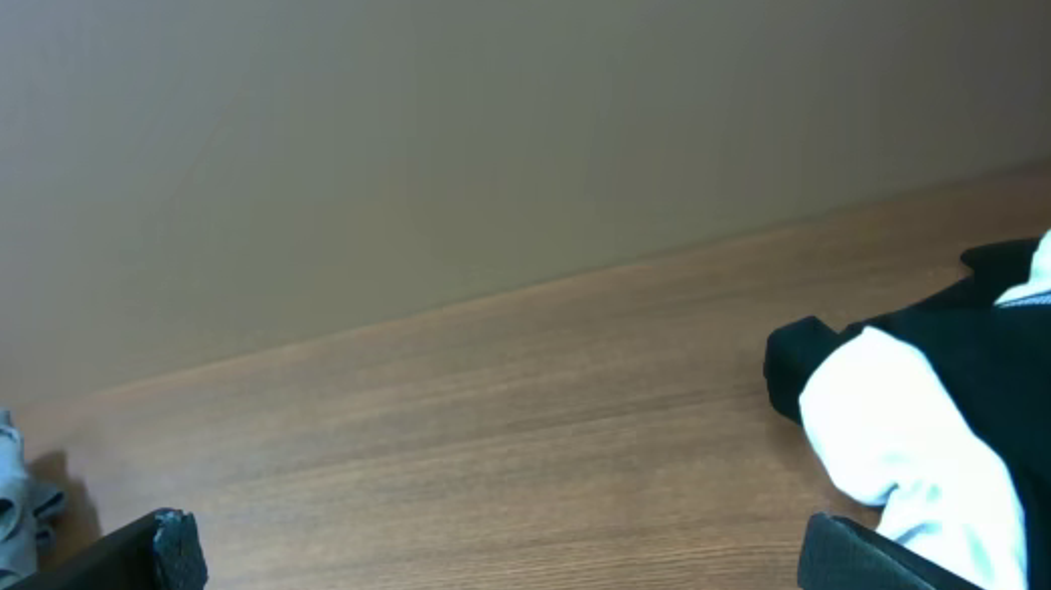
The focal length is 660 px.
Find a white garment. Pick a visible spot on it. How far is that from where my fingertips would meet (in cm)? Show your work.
Where the fingertips would meet: at (499, 544), depth ≈ 9.5 cm
White garment: at (907, 460), depth ≈ 27.5 cm
Forward = object depth − fingertip depth = 27.5 − 9.5 = 18.0 cm
Right of the fingertips ≈ 17.2 cm
Down from the fingertips ≈ 3.1 cm
Total distance = √(forward² + right² + down²) = √(18.0² + 17.2² + 3.1²) = 25.1 cm
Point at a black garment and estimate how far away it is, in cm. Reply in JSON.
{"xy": [1041, 367], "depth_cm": 31.0}
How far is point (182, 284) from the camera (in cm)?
68.6
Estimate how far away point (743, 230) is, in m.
0.59
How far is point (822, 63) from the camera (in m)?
0.51
